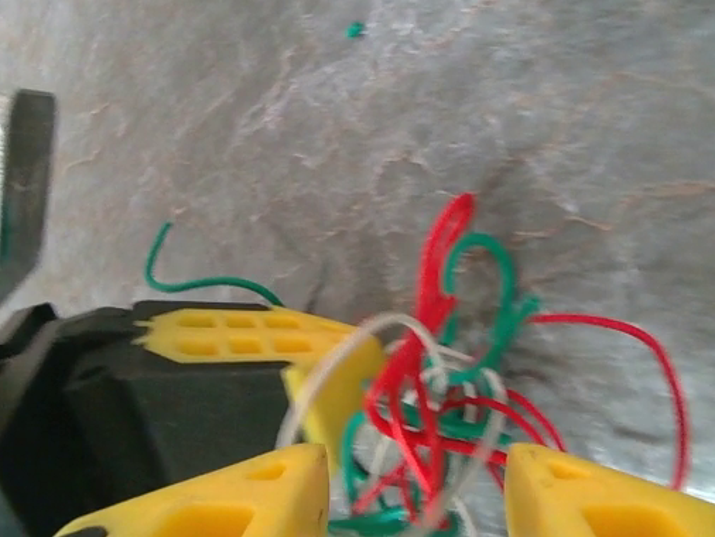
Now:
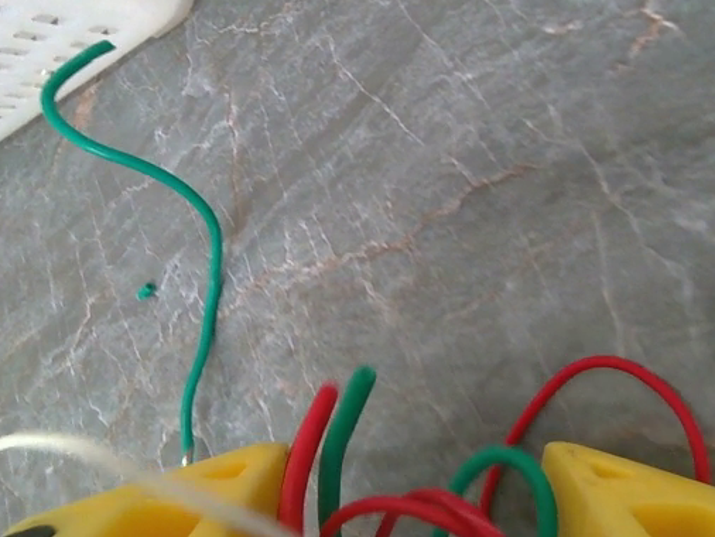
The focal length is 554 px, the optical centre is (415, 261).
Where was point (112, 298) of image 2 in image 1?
[312, 47]
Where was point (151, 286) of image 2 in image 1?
[358, 25]
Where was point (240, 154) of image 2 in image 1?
out of view
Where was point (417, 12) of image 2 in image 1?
out of view
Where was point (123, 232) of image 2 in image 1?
out of view
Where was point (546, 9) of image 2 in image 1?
out of view
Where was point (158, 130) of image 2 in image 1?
out of view
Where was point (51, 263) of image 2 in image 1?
[239, 25]
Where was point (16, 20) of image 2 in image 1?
out of view
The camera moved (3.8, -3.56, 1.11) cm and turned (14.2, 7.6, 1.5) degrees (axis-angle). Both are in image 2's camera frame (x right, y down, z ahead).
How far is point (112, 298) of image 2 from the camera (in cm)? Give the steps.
Match in image 1: (312, 47)
Lens distortion: small
With the camera's turn undone = (312, 47) rotated by (-14.2, -7.6, -1.5) degrees = (238, 193)
Parallax in x = 238 - 112 = 126 px
Pixels from centre = 238 - 415 = -177 px
Depth = (focal length * move right - pixels from centre * move ahead) / parallax = (554 * 3.8 - (-177) * 1.11) / 126 = (2105.2 - (-196.47)) / 126 = 2301.67 / 126 = 18.3 cm
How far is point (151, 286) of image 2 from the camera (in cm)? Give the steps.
Match in image 1: (358, 25)
Lens distortion: small
With the camera's turn undone = (358, 25) rotated by (-14.2, -7.6, -1.5) degrees = (284, 174)
Parallax in x = 284 - 151 = 133 px
Pixels from centre = 284 - 415 = -131 px
Depth = (focal length * move right - pixels from centre * move ahead) / parallax = (554 * 3.8 - (-131) * 1.11) / 133 = (2105.2 - (-145.41)) / 133 = 2250.61 / 133 = 16.9 cm
